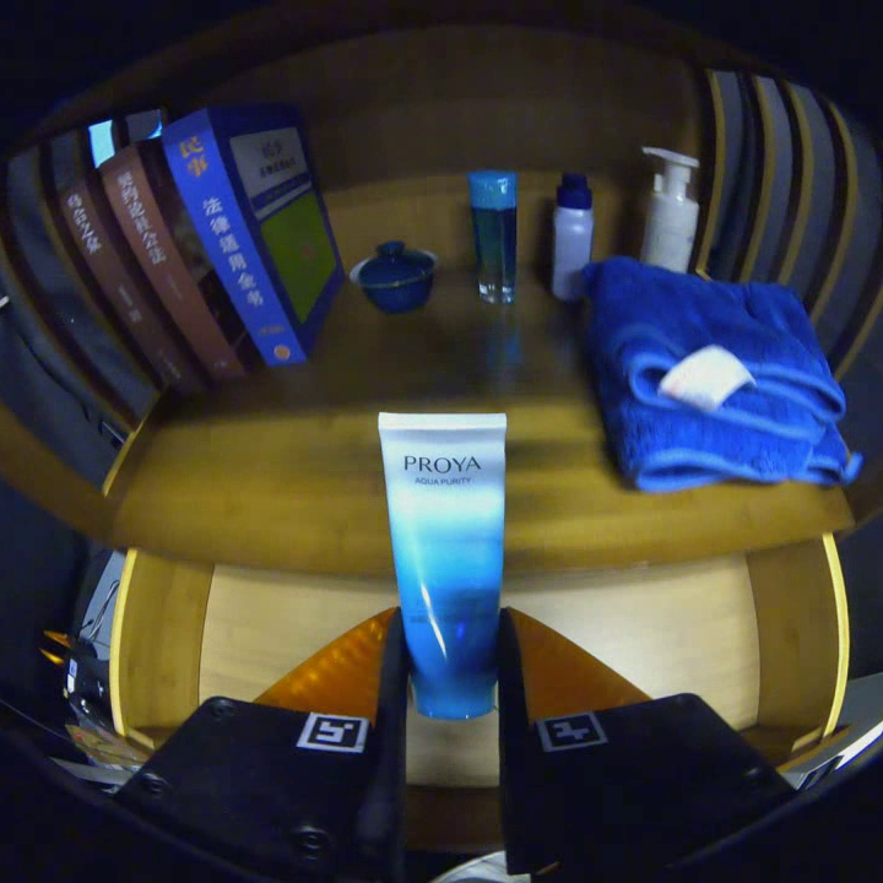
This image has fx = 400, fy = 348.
**Question:** For the tube seen at (444, 538), is its width over 1.4 centimeters?
A) Yes
B) No
**Answer:** A)

**Question:** How much distance lies between the open drawer seen at (644, 626) and the tube seen at (444, 538), point to point?
A) 91.2 centimeters
B) 38.4 centimeters
C) 59.2 centimeters
D) 24.9 centimeters
**Answer:** D)

**Question:** quick check: the blue towel seen at (710, 368) or the tube seen at (444, 538) closer to cam?
A) the blue towel
B) the tube
**Answer:** B)

**Question:** How far away from the viewer does the open drawer seen at (644, 626) sit?
A) 88.2 centimeters
B) 48.3 centimeters
C) 26.4 centimeters
D) 14.4 centimeters
**Answer:** C)

